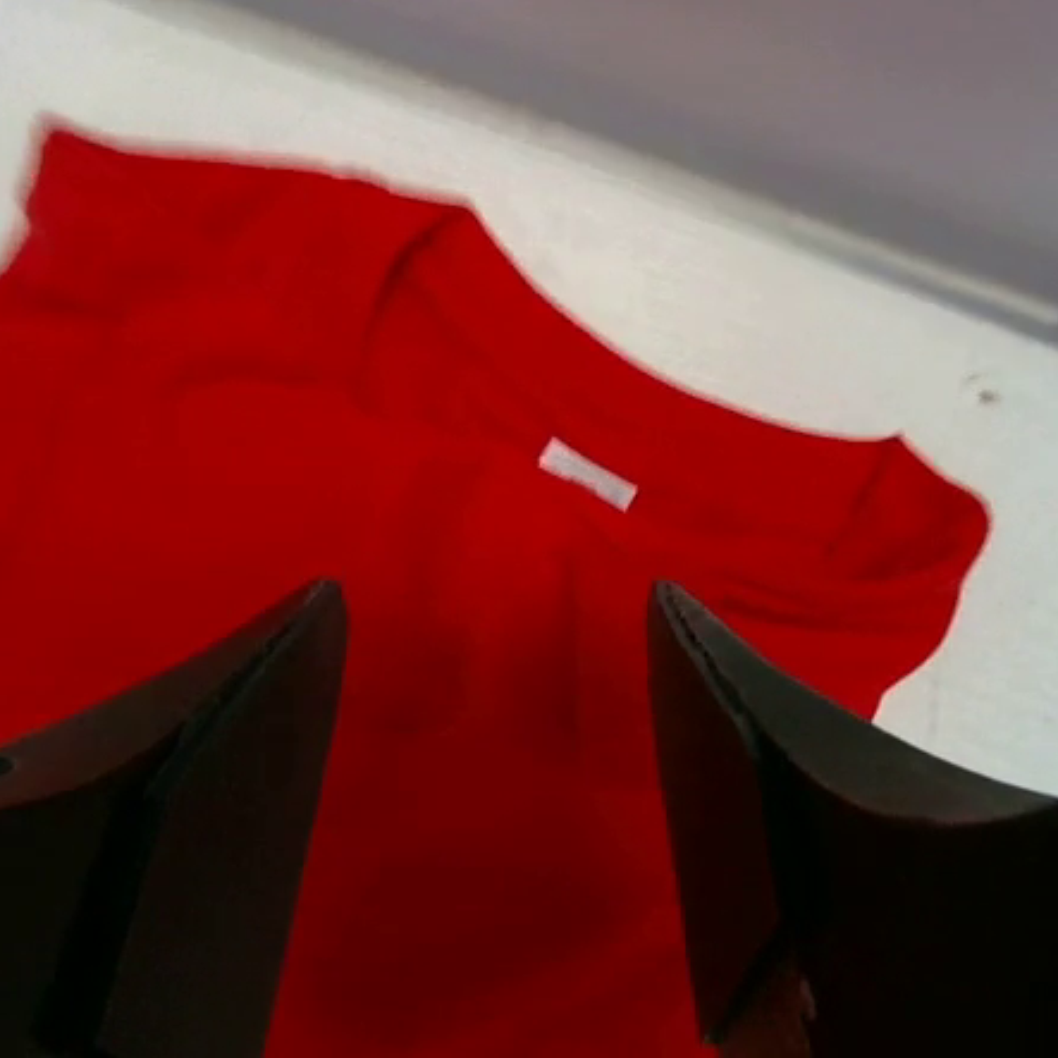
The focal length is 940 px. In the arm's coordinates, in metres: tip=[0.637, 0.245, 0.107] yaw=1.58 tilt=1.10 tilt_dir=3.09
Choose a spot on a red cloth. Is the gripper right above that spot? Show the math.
Red cloth: at (237, 383)
Going straight down, the gripper lands at: (468, 634)
Gap right in the image ≈ -0.055 m
Gap up in the image ≈ 0.058 m
Image right, in the arm's axes = (cos(yaw), sin(yaw)) = (cos(1.58), sin(1.58)) = (-0.009, 1.000)
Image up, in the arm's axes = (-sin(yaw), cos(yaw)) = (-1.000, -0.009)
Move = gap right × image right + gap up × image up = -0.055 × (-0.009, 1.000) + 0.058 × (-1.000, -0.009) = (-0.058, -0.056) m
Goal = tip + move = (0.637, 0.245) + (-0.058, -0.056) = (0.579, 0.189) m
Distance to move = √((-0.058)² + (-0.056)²) = 0.081 m
Lined up (within 0.02 m)? 0.081 ≥ 0.02, so no
